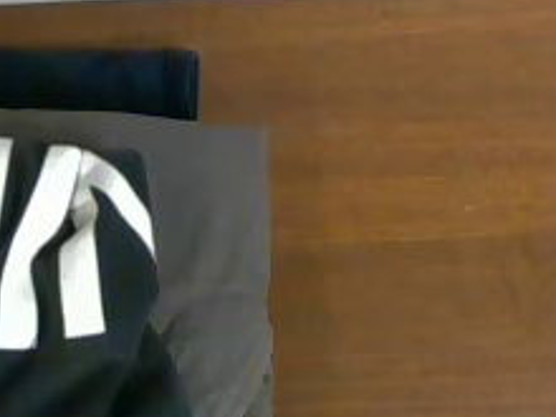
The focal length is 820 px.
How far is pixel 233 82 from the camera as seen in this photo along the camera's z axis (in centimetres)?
44.9

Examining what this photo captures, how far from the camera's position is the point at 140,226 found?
30.8cm

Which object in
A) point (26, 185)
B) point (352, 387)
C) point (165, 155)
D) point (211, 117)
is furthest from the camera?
point (211, 117)

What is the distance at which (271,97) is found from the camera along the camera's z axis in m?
0.448

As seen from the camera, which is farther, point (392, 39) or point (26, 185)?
point (392, 39)

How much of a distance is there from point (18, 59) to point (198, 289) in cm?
17.7

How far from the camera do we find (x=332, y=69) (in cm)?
45.6

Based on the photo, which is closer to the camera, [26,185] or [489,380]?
[26,185]

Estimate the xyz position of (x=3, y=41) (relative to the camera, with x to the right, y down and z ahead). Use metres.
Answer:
(-0.152, -0.092, 0.443)

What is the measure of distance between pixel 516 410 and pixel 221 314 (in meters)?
0.172

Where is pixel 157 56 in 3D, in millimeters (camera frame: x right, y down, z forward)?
(-64, -80, 429)

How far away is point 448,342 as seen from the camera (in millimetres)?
423

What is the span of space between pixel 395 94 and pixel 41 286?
239mm

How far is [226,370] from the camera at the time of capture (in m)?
0.331

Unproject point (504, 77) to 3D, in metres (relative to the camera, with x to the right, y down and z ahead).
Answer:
(0.127, -0.075, 0.464)

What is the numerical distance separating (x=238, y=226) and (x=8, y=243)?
0.102 meters

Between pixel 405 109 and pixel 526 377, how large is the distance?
153 millimetres

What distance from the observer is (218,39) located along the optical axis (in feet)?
1.492

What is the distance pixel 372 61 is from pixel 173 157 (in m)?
0.152

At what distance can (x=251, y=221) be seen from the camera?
0.360 m

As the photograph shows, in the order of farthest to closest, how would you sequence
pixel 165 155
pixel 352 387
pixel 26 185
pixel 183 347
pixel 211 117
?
1. pixel 211 117
2. pixel 352 387
3. pixel 165 155
4. pixel 183 347
5. pixel 26 185

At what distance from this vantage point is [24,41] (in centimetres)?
44.4

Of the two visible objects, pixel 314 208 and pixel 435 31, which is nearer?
pixel 314 208
